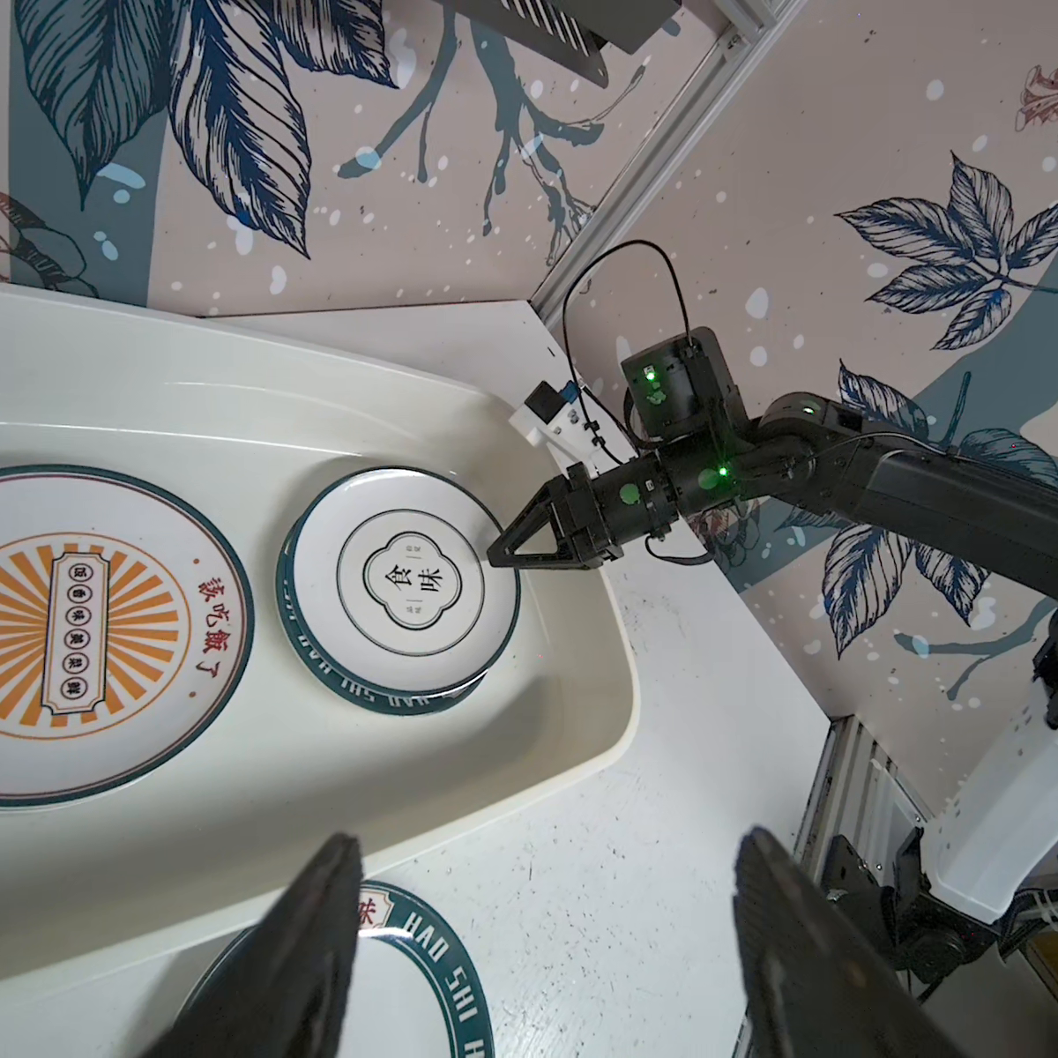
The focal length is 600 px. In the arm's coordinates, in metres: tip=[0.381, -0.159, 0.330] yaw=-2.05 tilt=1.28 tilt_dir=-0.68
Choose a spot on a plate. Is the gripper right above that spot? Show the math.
Plate: pixel (30, 626)
Where the gripper would land: (166, 1033)
Gap right in the image ≈ -0.129 m
Gap up in the image ≈ 0.149 m
Image right, in the arm's axes = (cos(yaw), sin(yaw)) = (cos(-2.05), sin(-2.05)) = (-0.461, -0.887)
Image up, in the arm's axes = (-sin(yaw), cos(yaw)) = (0.887, -0.461)
Move = gap right × image right + gap up × image up = -0.129 × (-0.461, -0.887) + 0.149 × (0.887, -0.461) = (0.192, 0.046) m
Goal = tip + move = (0.381, -0.159) + (0.192, 0.046) = (0.573, -0.113) m
Length of the move = √(0.192² + 0.046²) = 0.197 m
Lined up (within 0.02 m)? 0.197 ≥ 0.02, so no
